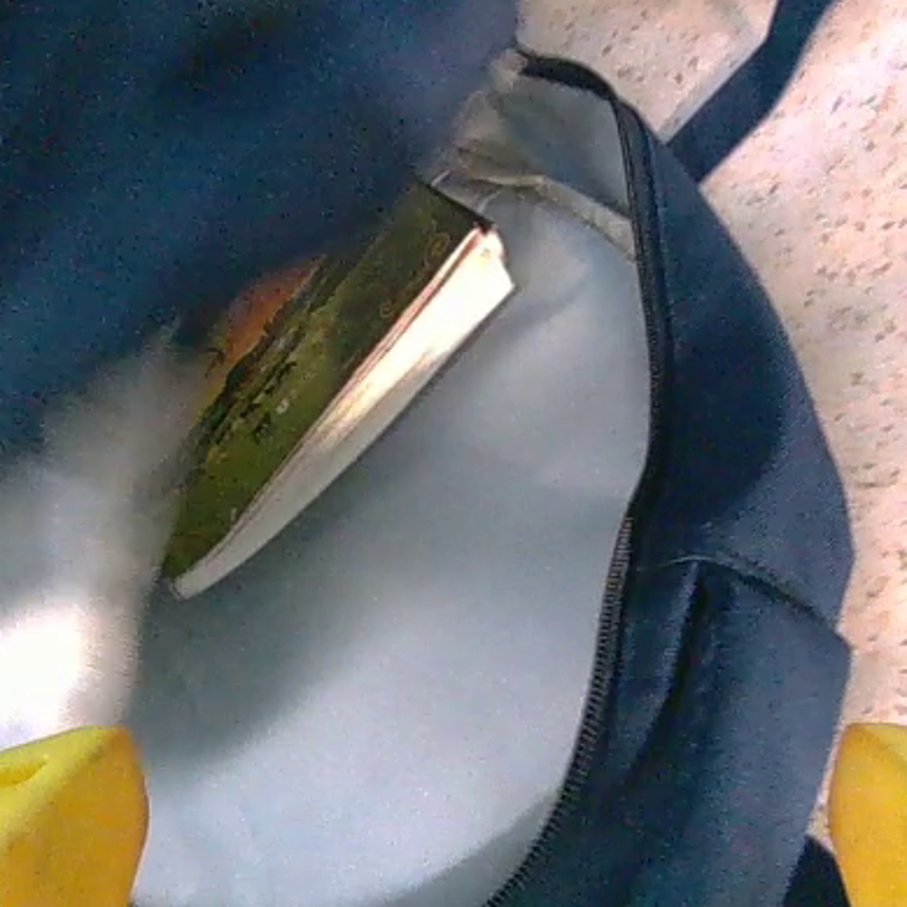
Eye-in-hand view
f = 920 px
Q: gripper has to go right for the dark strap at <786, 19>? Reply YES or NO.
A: YES
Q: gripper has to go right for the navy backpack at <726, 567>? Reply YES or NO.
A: YES
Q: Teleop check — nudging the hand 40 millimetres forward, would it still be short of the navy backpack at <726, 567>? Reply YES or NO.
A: YES
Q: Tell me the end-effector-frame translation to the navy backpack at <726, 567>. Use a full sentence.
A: The TCP reaches the navy backpack at <726, 567> after a tool-frame translation of 4.6 centimetres to the right, 2.6 centimetres down and 7.4 centimetres forward.
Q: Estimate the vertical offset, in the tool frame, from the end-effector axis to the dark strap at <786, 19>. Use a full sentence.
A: The up/down move of the end effector in its own frame that lines it up with the dark strap at <786, 19> is 6.3 centimetres up.
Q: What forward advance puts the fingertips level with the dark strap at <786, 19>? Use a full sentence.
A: Counting only the direction the gripper points, the dark strap at <786, 19> is ahead of the jaw tips by 24.9 centimetres.
